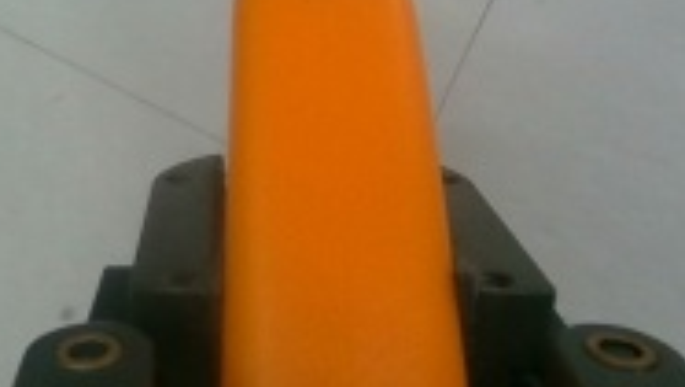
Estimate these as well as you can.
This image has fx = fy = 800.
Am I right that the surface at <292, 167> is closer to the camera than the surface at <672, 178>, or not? yes
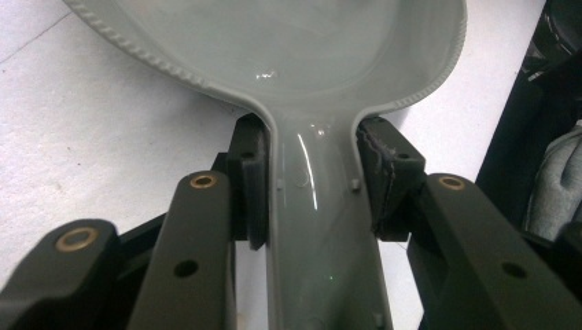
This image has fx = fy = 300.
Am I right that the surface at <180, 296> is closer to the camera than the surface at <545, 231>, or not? yes
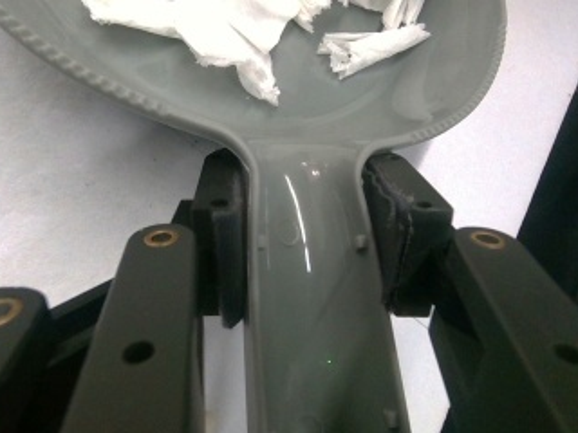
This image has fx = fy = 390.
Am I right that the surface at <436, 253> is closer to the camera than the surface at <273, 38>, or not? yes
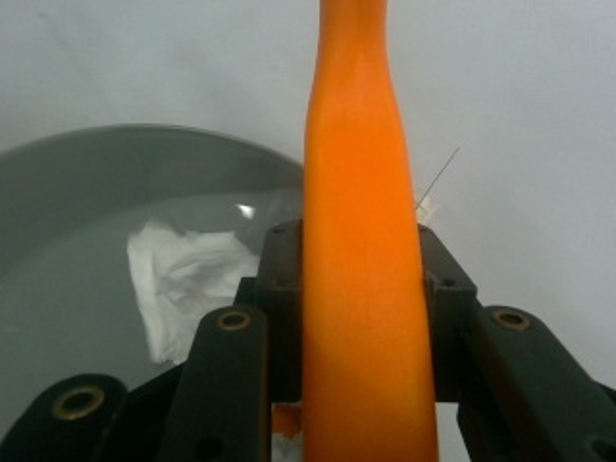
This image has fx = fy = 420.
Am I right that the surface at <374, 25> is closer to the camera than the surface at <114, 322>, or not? yes
